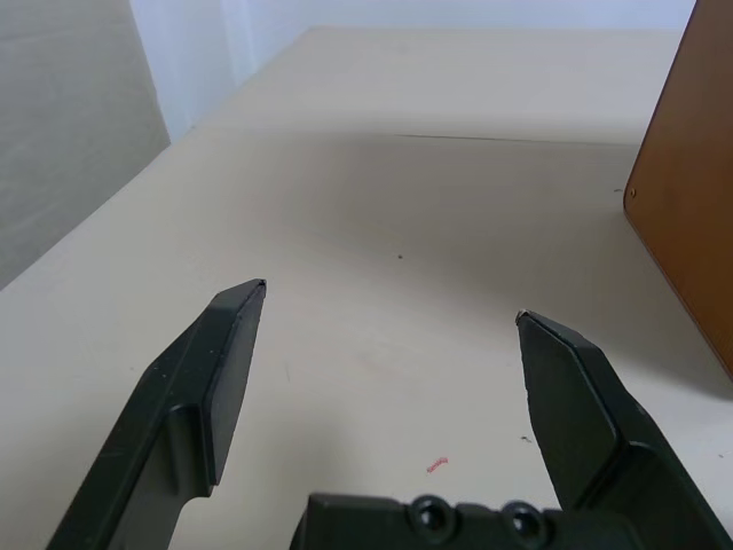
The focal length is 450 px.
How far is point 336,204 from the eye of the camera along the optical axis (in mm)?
295

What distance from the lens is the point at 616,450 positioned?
68 mm

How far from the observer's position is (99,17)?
62.2cm

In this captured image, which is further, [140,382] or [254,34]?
[254,34]

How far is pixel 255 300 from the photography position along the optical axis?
0.10 metres

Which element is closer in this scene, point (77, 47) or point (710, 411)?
point (710, 411)

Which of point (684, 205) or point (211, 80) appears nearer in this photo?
point (684, 205)

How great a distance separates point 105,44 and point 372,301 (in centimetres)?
65.2

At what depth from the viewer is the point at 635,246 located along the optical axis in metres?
0.25

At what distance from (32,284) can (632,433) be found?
284 millimetres

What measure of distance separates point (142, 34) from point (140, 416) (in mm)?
859

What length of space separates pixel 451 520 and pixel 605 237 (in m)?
0.24

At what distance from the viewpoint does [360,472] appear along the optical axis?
0.507 ft

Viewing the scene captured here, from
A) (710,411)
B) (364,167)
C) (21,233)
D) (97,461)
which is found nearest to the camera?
(97,461)

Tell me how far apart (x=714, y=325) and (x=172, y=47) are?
82.6 cm

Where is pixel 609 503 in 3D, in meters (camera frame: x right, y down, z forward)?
(0.039, 0.037, 0.072)

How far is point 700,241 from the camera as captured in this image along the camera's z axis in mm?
203

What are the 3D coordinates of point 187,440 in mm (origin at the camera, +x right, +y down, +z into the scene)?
(-27, 25, 69)

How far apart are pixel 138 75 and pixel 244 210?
1.833ft

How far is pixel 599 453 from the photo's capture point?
7.2 centimetres

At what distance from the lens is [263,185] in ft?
1.05

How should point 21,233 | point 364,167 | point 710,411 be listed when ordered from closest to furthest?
1. point 710,411
2. point 364,167
3. point 21,233

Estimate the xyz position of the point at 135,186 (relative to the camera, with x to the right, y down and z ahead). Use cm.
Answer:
(-17.1, -6.7, 33.4)
